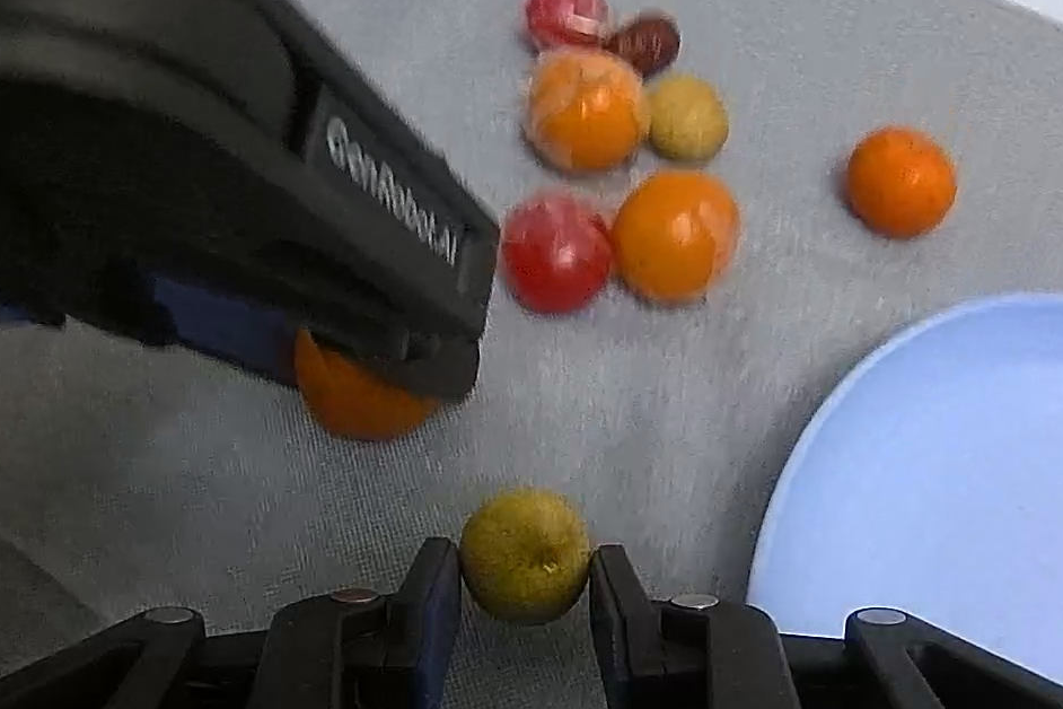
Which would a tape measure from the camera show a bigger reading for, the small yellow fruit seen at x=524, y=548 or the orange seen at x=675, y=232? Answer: The orange.
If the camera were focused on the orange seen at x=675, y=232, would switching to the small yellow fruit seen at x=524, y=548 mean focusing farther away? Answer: No.
